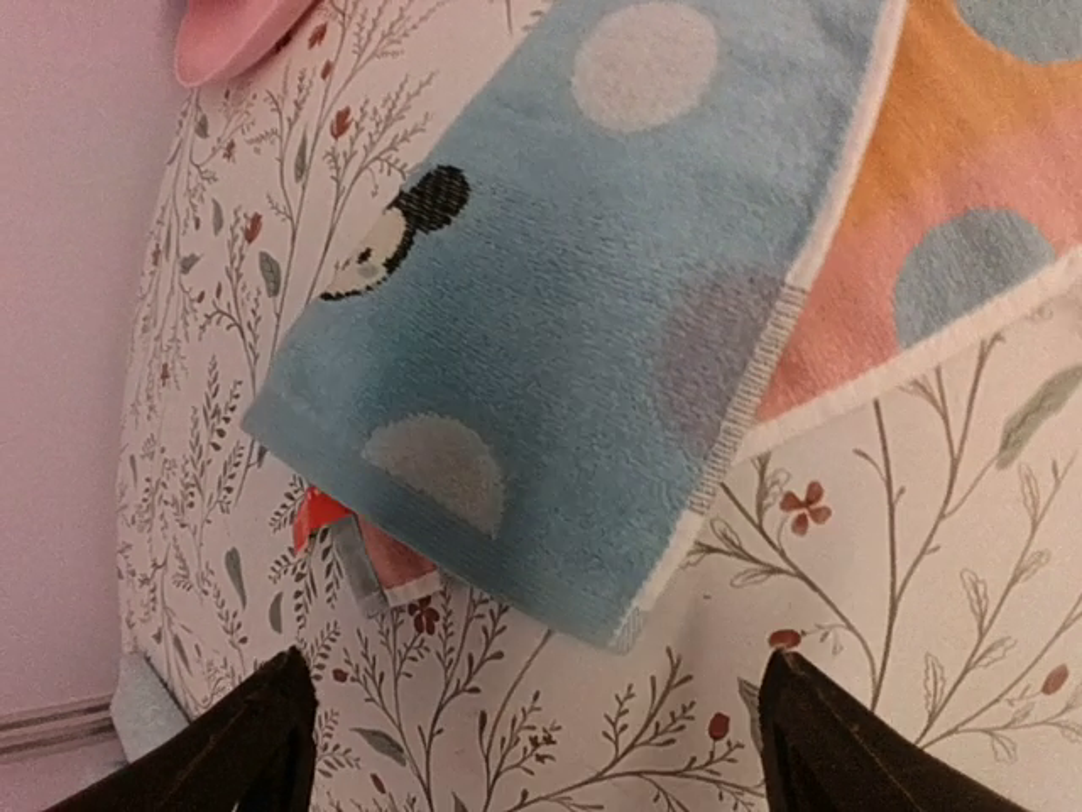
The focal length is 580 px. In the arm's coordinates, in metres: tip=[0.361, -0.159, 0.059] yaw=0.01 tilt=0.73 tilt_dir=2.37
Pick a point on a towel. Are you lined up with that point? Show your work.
Towel: at (524, 376)
Going straight down, the gripper lands at: (644, 612)
Error right in the picture: about -0.033 m
Error up in the picture: about 0.060 m
Picture right, in the arm's axes = (cos(yaw), sin(yaw)) = (cos(0.01), sin(0.01)) = (1.000, 0.010)
Picture up, in the arm's axes = (-sin(yaw), cos(yaw)) = (-0.010, 1.000)
Move = error right * picture right + error up * picture up = -0.033 * (1.000, 0.010) + 0.060 * (-0.010, 1.000) = (-0.034, 0.060) m
Target = tip + move = (0.361, -0.159) + (-0.034, 0.060) = (0.327, -0.099) m
Distance to move = sqrt((-0.034)^2 + 0.060^2) = 0.069 m
Lined up (within 0.02 m)? 0.069 >= 0.02, so no
